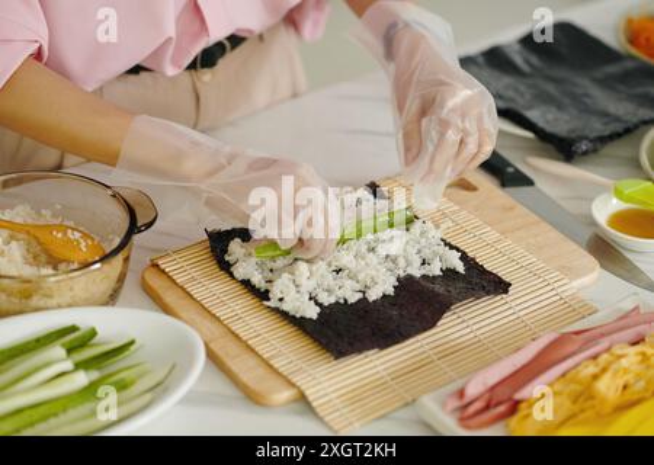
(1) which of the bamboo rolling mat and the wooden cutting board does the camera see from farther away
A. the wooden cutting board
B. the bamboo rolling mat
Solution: A
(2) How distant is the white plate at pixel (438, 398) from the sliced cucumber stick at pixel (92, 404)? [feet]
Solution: 1 foot
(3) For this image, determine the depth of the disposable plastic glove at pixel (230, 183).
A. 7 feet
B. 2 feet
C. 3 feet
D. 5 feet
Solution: D
